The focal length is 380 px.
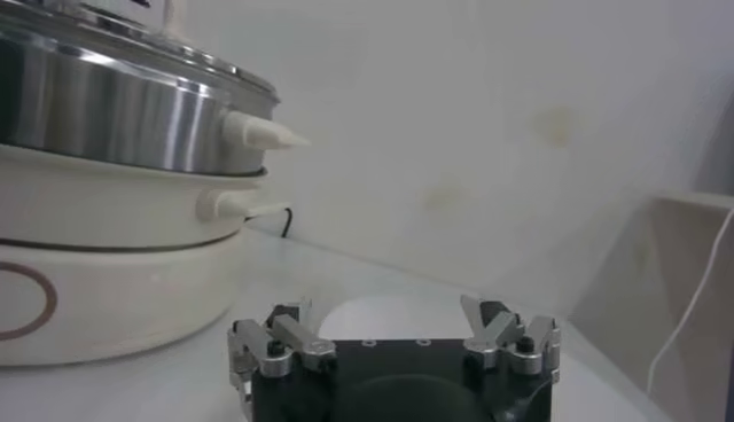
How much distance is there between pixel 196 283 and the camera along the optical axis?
0.302 metres

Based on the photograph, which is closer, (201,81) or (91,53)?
(91,53)

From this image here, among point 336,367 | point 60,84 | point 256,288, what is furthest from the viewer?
point 256,288

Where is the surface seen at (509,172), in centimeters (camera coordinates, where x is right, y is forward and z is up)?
(23.6, 64.7, 7.3)

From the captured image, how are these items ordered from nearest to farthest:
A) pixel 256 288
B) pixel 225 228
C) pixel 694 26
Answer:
pixel 225 228
pixel 256 288
pixel 694 26

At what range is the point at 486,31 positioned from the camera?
0.616m

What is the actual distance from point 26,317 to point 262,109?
0.700 ft

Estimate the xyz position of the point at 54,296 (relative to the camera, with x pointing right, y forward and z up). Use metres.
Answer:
(-0.199, 0.236, -0.051)

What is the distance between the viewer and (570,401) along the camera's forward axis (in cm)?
36.7

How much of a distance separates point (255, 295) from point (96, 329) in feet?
0.631

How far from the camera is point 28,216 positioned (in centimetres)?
21.9

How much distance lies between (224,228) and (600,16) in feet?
2.141

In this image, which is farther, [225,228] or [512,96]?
[512,96]

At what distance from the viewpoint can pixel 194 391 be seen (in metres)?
0.269

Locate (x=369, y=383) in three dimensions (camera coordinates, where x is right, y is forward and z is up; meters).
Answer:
(-0.001, 0.138, -0.061)

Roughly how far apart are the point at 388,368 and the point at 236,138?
205 millimetres

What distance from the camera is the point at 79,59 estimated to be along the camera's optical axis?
0.684ft

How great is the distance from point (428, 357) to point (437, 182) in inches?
20.64

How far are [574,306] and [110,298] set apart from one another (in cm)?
69.2

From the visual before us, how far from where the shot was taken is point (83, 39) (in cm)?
20.8

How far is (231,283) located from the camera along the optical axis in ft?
1.180

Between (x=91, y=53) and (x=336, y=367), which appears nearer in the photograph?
(x=336, y=367)

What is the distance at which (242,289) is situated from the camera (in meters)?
0.447
